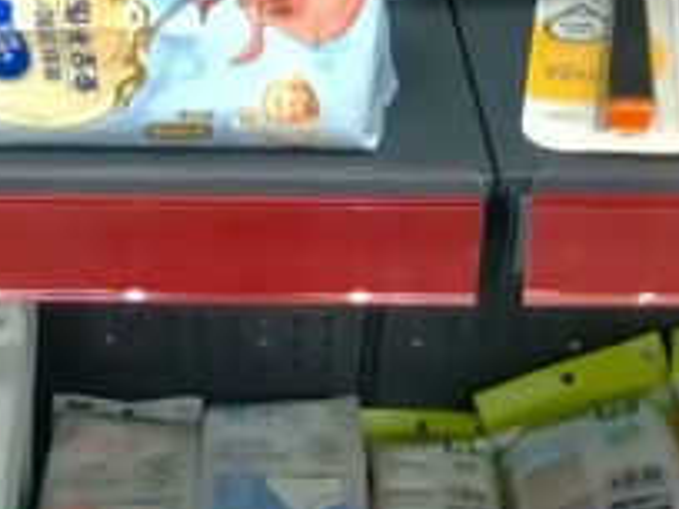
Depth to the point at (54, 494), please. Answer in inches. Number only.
28

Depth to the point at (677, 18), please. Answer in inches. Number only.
19

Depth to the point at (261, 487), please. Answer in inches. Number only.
29

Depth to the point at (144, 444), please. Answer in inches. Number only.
30

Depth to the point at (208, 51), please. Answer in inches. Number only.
14

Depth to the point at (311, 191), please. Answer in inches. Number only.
15

